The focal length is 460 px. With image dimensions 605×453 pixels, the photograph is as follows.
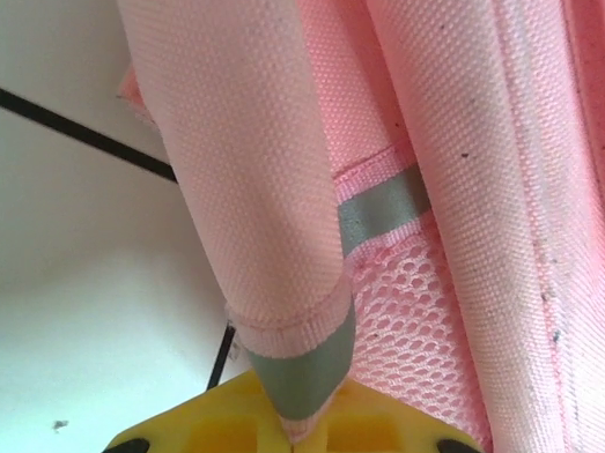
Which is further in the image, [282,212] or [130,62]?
[130,62]

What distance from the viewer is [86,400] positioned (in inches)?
4.46

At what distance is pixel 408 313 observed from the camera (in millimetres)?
95

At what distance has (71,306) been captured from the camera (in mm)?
108

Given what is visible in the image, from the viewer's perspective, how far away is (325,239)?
0.213ft

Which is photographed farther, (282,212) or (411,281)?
(411,281)

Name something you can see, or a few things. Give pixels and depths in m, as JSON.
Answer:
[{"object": "pink strap", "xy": [249, 151], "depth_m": 0.058}]

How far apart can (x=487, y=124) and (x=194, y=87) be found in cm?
4.8

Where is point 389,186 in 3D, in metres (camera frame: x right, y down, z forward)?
(0.017, -0.008, 0.089)

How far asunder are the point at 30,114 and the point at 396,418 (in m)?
0.097

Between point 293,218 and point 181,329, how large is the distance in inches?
3.23

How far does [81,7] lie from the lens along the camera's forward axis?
0.103 metres

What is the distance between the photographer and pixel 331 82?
0.083 m

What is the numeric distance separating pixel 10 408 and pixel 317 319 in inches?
3.30

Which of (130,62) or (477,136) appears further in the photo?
(130,62)

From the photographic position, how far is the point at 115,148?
11.2cm

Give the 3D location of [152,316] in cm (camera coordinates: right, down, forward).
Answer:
(-4.1, 2.4, 12.3)

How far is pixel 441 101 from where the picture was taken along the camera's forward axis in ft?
0.251
